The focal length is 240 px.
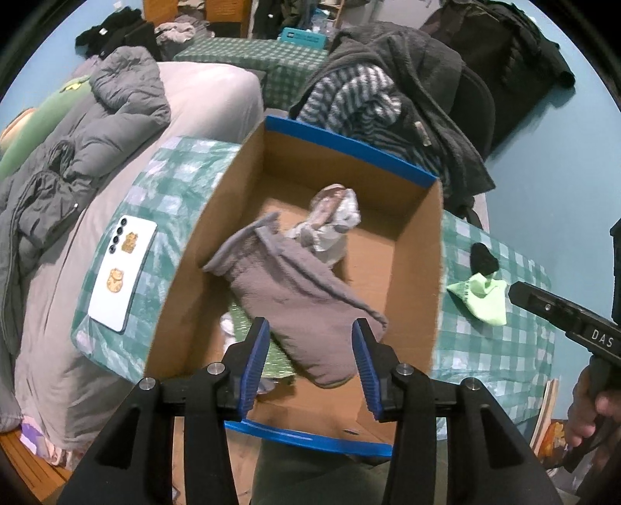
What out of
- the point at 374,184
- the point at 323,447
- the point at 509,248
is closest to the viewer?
the point at 323,447

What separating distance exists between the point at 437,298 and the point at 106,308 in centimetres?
39.8

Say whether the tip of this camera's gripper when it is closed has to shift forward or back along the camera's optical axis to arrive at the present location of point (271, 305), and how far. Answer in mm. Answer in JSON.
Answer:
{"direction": "forward", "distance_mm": 91}

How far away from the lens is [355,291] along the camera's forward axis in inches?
12.01

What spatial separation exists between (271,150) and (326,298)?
20.3 cm

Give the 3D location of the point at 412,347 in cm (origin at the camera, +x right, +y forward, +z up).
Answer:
(10.3, 21.1, -8.6)

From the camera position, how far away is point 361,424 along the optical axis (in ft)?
0.766

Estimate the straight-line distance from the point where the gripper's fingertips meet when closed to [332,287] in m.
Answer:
0.115

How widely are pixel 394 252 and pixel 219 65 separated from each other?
1.229 m

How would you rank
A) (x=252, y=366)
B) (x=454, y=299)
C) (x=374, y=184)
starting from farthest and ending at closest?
(x=454, y=299), (x=374, y=184), (x=252, y=366)

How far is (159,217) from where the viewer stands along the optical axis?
290 millimetres

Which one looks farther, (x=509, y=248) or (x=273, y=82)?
(x=273, y=82)

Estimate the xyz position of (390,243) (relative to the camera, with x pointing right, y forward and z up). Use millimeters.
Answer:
(120, 336, 27)

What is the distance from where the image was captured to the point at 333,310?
0.816ft

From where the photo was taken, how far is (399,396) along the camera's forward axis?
0.217 feet

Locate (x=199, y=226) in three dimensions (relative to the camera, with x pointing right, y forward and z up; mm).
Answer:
(-96, 190, 30)

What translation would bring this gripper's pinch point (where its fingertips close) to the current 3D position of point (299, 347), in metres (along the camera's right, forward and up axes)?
(-0.009, 0.097, -0.050)

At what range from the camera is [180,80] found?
2.449 ft

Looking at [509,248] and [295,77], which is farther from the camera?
[295,77]

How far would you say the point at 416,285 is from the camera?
243mm

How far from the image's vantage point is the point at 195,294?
21.8 cm

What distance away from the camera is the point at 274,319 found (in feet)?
0.727

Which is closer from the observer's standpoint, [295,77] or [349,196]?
[349,196]

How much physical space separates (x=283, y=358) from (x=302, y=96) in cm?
46.6

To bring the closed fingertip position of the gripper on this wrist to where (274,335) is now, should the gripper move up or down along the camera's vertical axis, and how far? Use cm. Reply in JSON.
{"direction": "down", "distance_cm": 4.0}

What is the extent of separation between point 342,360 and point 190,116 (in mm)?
906

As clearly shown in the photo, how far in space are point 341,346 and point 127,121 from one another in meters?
0.849
